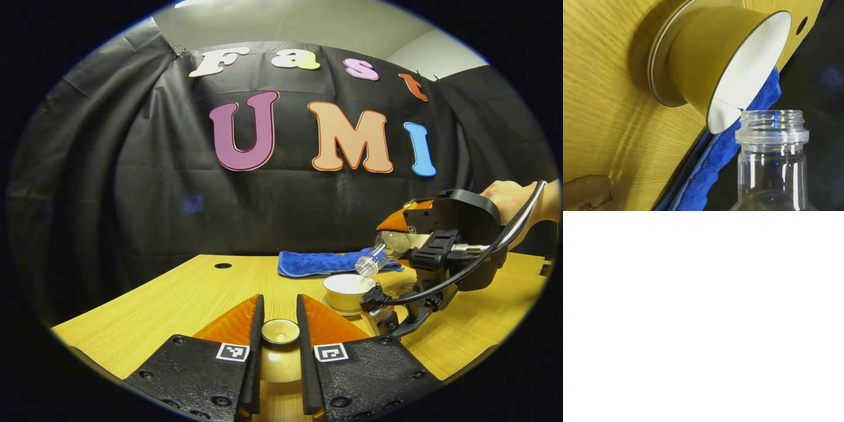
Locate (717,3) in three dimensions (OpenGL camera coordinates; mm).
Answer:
(5, 87, -152)

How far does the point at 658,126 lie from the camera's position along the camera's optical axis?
229mm

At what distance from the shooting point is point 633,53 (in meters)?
0.147

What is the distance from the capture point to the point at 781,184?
0.311 feet

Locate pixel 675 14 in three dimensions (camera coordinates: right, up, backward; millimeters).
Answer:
(-21, 63, -127)

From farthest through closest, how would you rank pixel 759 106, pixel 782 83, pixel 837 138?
pixel 782 83 → pixel 837 138 → pixel 759 106

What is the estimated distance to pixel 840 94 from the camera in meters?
0.490

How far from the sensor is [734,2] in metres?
0.163

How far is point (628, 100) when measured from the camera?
0.170 meters

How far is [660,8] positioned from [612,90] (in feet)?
0.230

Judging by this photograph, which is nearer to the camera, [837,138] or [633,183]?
[633,183]

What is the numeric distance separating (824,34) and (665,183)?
0.565 meters

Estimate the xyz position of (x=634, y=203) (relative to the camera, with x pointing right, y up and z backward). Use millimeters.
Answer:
(-102, -140, -259)

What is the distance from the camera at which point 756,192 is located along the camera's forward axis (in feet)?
0.326

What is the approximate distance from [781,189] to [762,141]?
2.9 cm

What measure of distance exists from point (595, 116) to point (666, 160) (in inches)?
6.03

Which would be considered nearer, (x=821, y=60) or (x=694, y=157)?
(x=694, y=157)

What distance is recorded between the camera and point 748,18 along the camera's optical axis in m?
0.117

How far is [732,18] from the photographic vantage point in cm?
12.3

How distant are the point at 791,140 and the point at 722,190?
0.456 meters

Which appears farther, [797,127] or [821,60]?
[821,60]

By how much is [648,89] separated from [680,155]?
156mm

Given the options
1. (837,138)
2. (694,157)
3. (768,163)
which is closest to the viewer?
(768,163)
